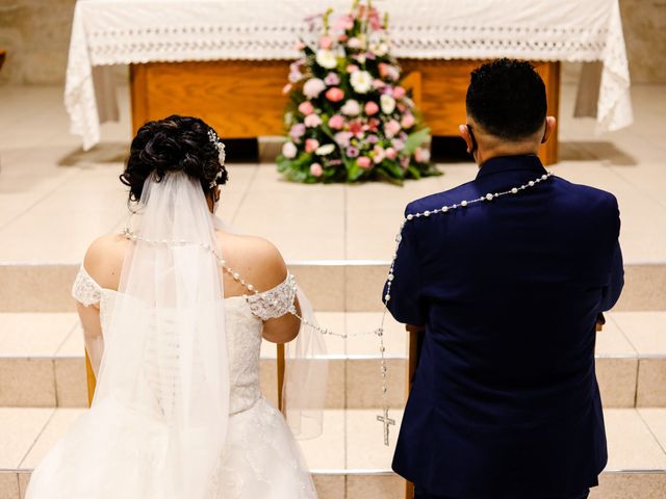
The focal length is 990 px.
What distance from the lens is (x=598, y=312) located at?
2.01 m

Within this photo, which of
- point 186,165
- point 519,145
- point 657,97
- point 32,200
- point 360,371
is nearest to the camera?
point 519,145

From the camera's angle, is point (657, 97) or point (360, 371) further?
point (657, 97)

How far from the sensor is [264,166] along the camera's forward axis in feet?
19.5

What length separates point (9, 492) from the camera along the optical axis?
10.4ft

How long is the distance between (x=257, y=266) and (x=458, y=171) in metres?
3.59

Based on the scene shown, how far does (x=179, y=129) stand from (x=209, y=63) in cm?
351

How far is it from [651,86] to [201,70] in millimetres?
5431

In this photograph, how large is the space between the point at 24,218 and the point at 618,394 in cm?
288

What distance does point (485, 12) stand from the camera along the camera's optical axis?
5410mm

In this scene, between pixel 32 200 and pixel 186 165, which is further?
pixel 32 200

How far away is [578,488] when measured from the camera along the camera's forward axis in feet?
6.52

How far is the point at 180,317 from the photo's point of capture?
2.23 meters

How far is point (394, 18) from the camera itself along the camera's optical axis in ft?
17.8

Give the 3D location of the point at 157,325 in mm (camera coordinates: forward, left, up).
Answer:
(2250, 399, -174)

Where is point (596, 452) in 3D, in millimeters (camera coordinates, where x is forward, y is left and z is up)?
(2025, -541, -417)

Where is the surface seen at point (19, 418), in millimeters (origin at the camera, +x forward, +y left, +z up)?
(3500, 1111, -599)

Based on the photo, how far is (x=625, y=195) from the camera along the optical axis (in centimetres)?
509

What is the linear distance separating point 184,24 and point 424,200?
12.9 feet

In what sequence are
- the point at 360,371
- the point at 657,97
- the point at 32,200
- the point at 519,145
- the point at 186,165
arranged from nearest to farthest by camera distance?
1. the point at 519,145
2. the point at 186,165
3. the point at 360,371
4. the point at 32,200
5. the point at 657,97

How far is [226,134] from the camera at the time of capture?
225 inches

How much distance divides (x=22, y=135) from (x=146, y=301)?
5.15m

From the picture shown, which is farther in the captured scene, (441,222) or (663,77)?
(663,77)
